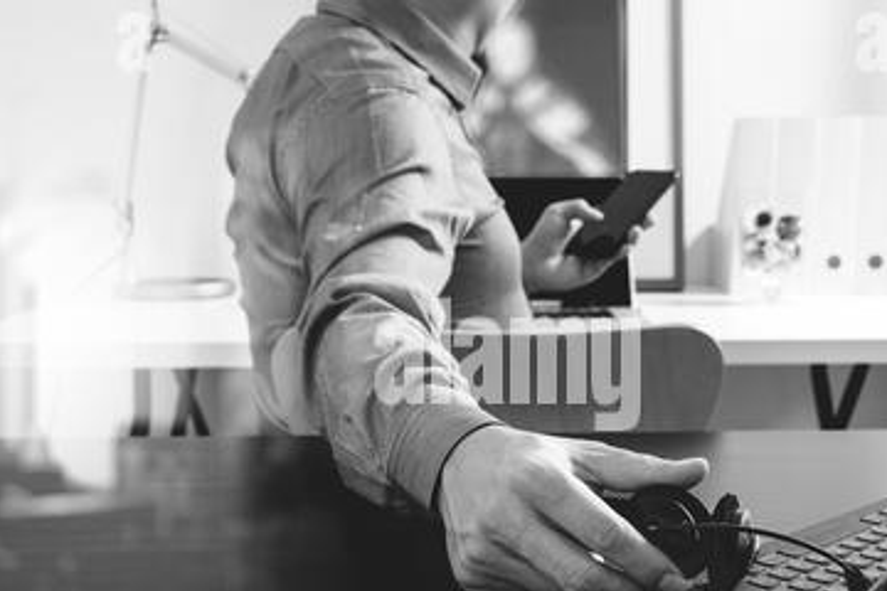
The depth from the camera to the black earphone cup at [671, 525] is 1.09 metres.
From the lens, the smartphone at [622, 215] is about 2.35 metres away.
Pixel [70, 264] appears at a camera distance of 3.07 metres.
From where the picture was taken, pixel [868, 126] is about 2.91 metres away.
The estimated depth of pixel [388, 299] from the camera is 1.33 metres.
